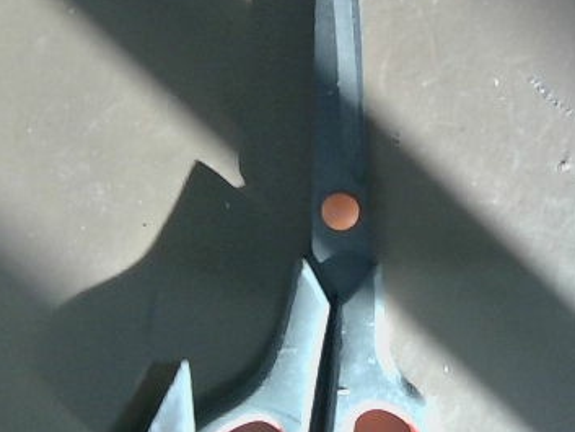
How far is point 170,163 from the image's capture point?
0.683ft

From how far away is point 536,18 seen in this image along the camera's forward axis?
0.184 meters

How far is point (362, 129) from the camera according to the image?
0.644ft

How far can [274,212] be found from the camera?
0.682ft

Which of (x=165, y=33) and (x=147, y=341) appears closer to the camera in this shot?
(x=165, y=33)

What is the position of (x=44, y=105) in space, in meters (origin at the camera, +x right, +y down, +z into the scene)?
(-0.064, -0.030, 0.208)

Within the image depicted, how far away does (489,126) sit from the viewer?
19.3 cm

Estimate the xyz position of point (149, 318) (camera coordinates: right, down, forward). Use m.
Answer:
(-0.039, 0.029, 0.221)

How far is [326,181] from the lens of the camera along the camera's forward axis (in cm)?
19.8

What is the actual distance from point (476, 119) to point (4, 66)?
0.409 feet

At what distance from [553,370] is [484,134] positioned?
7.0 centimetres

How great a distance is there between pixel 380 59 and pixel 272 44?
0.028m

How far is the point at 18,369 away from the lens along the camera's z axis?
0.231 m

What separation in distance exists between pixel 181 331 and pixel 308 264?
0.044 meters

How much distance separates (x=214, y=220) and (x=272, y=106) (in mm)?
36

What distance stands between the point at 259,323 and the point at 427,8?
9.7cm

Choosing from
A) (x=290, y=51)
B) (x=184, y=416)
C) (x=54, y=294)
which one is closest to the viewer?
(x=184, y=416)

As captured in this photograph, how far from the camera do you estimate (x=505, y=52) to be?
188mm

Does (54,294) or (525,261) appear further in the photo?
(54,294)

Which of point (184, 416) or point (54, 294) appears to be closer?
point (184, 416)

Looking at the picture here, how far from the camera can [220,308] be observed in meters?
0.217

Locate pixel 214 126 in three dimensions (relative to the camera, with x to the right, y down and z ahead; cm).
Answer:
(-1.9, -2.4, 20.4)

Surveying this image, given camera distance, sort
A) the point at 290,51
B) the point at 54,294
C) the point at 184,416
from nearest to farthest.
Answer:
the point at 184,416, the point at 290,51, the point at 54,294
